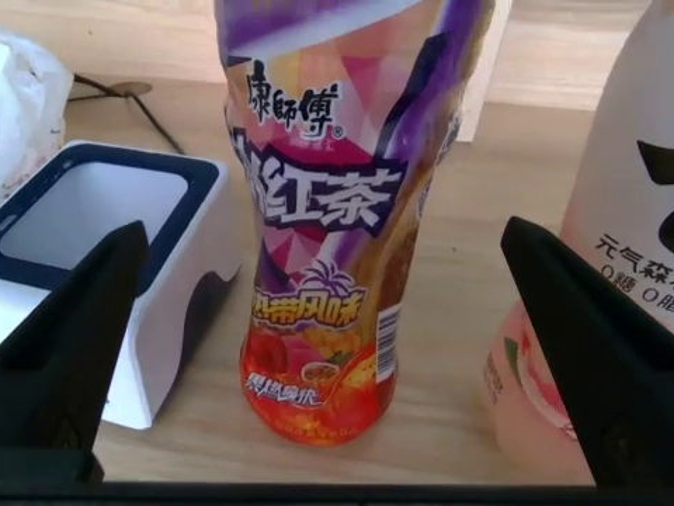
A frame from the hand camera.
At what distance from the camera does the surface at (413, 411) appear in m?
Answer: 0.206 meters
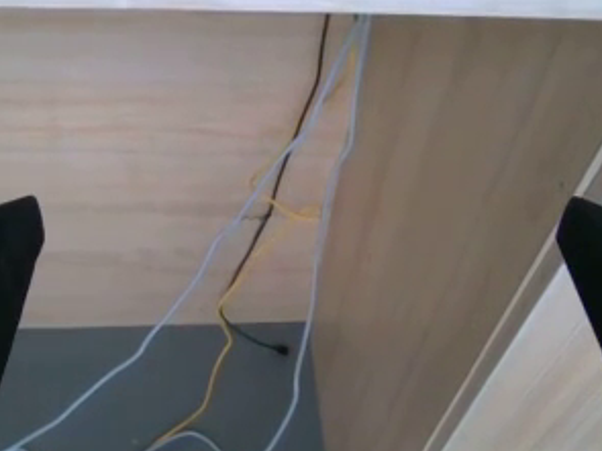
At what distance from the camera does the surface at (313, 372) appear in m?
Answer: 1.194 meters
